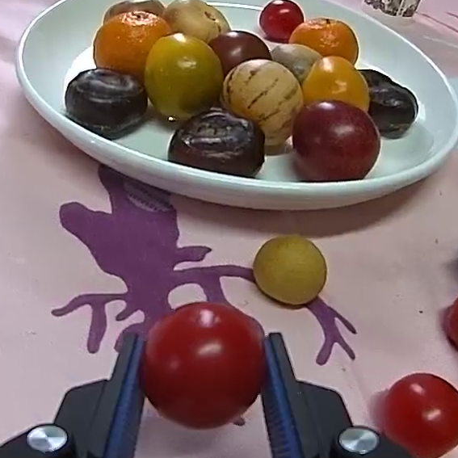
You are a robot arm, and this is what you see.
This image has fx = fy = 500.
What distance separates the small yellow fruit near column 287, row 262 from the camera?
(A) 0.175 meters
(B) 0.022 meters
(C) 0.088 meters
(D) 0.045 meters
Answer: A
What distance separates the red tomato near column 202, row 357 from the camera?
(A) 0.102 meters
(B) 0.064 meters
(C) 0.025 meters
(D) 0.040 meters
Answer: A
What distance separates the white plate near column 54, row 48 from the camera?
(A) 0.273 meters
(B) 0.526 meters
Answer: A
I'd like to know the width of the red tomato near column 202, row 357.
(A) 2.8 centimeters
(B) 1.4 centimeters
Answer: A
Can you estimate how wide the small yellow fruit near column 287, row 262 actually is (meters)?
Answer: 0.027 meters
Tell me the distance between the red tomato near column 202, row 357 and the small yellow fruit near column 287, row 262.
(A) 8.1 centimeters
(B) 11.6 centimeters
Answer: A
